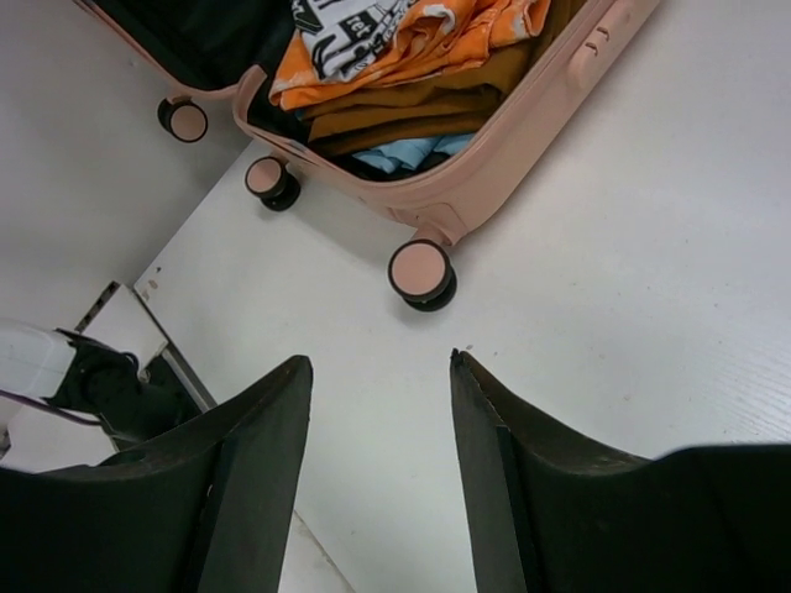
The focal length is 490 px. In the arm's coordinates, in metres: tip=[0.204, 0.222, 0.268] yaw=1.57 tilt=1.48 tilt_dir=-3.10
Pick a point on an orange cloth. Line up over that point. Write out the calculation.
Orange cloth: pixel (443, 37)
Going straight down, the gripper lands at: (560, 505)
Gap right in the picture ≈ 0.000 m
Gap up in the picture ≈ 0.371 m
Picture right, in the arm's axes = (cos(yaw), sin(yaw)) = (cos(1.57), sin(1.57)) = (0.001, 1.000)
Picture up, in the arm's axes = (-sin(yaw), cos(yaw)) = (-1.000, 0.001)
Move = gap right * picture right + gap up * picture up = 0.000 * (0.001, 1.000) + 0.371 * (-1.000, 0.001) = (-0.371, 0.000) m
New position = tip + move = (0.204, 0.222) + (-0.371, 0.000) = (-0.167, 0.222) m
Distance to move = sqrt((-0.371)^2 + 0.000^2) = 0.371 m
Already lined up (within 0.02 m)? 0.371 >= 0.02, so no
